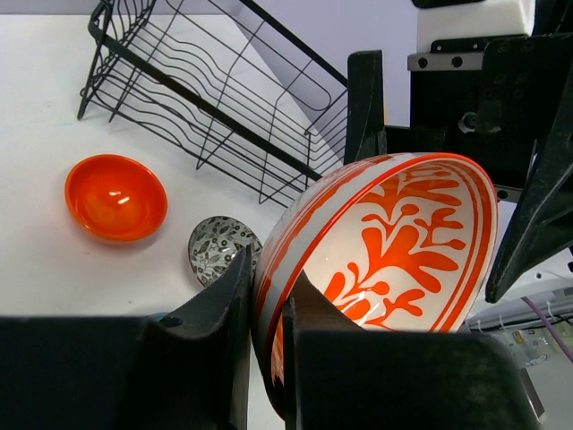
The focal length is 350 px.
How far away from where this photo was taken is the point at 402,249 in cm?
16.8

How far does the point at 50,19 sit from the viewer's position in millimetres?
514

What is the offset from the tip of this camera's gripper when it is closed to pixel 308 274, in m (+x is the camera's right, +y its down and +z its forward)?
(0.016, 0.007, 0.004)

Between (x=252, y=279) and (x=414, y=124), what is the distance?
0.169 metres

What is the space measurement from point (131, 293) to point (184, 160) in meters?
0.229

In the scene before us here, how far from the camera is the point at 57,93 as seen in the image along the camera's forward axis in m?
0.470

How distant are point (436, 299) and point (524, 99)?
0.114 m

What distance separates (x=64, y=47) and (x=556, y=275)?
0.750 metres

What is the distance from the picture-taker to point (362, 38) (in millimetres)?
753

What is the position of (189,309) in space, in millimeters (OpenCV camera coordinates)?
(-23, 22, 84)

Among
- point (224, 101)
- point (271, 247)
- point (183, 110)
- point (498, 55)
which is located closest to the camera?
point (271, 247)

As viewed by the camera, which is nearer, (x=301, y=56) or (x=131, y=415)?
(x=131, y=415)

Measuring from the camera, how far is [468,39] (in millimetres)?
190

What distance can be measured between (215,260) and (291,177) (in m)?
0.264

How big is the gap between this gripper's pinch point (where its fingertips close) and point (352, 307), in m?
0.050

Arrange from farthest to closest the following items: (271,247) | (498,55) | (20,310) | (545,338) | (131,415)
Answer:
(545,338) → (20,310) → (498,55) → (271,247) → (131,415)

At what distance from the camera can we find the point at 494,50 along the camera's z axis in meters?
0.177

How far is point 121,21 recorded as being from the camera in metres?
0.566

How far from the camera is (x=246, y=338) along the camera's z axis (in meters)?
0.109

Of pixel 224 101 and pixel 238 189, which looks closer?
pixel 238 189

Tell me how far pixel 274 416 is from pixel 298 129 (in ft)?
1.870

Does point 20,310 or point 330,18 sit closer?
point 20,310

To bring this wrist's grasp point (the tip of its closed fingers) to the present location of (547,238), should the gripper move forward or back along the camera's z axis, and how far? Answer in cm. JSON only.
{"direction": "forward", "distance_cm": 3.3}

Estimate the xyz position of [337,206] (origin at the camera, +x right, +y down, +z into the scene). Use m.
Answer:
(0.014, -0.003, 0.098)

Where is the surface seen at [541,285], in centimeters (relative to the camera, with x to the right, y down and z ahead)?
(34.4, 9.2, 46.6)

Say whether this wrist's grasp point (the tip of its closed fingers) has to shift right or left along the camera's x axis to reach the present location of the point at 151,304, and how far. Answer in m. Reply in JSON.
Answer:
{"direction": "left", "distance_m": 0.157}

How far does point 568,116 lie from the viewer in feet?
0.507
